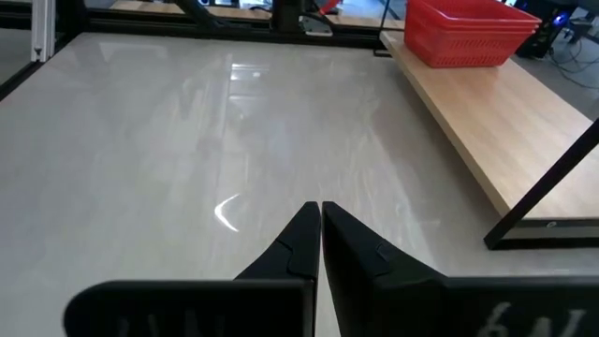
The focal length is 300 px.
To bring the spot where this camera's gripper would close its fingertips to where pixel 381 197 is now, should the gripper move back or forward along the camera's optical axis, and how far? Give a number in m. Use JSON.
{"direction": "forward", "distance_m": 0.198}

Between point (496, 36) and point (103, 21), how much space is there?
2.040ft

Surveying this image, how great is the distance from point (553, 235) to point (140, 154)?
15.96 inches

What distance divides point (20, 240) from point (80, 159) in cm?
9.5

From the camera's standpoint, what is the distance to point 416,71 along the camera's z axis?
42.4 centimetres

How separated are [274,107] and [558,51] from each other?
3.799m

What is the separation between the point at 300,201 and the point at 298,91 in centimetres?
20.5

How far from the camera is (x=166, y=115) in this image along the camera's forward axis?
0.372m

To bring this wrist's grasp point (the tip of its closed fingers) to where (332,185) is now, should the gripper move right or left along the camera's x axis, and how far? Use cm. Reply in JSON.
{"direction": "right", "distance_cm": 2.6}

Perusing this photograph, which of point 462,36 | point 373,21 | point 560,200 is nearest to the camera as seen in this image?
point 560,200

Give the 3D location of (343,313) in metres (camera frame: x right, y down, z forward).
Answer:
(0.012, 0.037, 0.079)

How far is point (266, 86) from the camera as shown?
1.446 ft

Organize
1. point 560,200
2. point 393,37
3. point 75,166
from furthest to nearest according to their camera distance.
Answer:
point 393,37, point 75,166, point 560,200

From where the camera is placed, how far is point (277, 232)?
0.267 meters

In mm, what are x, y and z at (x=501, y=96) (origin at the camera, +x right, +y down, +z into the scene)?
(265, -95, 391)

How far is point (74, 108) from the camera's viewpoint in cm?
36.7

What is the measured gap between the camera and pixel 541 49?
9.210ft

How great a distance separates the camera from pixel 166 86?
1.375 ft

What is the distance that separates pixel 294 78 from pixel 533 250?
1.188 ft

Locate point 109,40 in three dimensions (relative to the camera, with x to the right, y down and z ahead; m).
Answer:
(-0.315, -0.216, 0.505)

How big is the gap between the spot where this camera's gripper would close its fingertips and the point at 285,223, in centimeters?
16.9

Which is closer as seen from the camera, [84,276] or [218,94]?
[84,276]

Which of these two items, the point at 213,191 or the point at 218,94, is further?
the point at 218,94

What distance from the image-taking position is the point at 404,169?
0.339 meters

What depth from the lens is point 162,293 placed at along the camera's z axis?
34 mm

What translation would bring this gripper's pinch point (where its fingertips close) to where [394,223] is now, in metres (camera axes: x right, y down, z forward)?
(0.081, 0.032, 0.176)

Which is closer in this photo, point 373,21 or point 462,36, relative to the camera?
point 462,36
